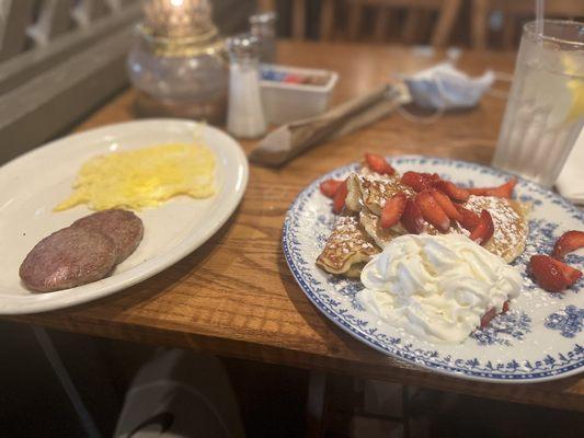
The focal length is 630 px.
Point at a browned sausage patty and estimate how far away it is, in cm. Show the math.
Location: (68, 260)
Edges: (20, 274), (114, 245)
Size in pixels = sqrt((114 - 20)^2 + (274 - 245)^2) = 98 px
Actual size ≈ 7.3 cm
Distance = focal length * actual size / size in pixels = 630 * 7.3 / 98 = 46.9 cm
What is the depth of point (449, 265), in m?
0.441
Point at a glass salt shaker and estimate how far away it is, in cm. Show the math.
Location: (244, 88)
Edges: (242, 34), (247, 137)
Size in pixels = sqrt((247 - 242)^2 + (137 - 34)^2) = 103 px
Actual size ≈ 10.7 cm
Distance = focal length * actual size / size in pixels = 630 * 10.7 / 103 = 65.4 cm
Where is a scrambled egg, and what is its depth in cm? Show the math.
Location: (144, 177)
Edges: (55, 207), (214, 165)
Size in pixels = sqrt((214 - 55)^2 + (207 - 165)^2) = 164 px
Actual size ≈ 14.9 cm
Distance = focal length * actual size / size in pixels = 630 * 14.9 / 164 = 57.2 cm
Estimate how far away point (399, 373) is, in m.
0.432
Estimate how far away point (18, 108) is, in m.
0.611
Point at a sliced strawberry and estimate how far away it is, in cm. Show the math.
Location: (552, 273)
Edges: (529, 264), (574, 281)
Size in pixels = sqrt((574 - 529)^2 + (281 - 264)^2) = 48 px
Actual size ≈ 3.5 cm
Distance = focal length * actual size / size in pixels = 630 * 3.5 / 48 = 45.9 cm
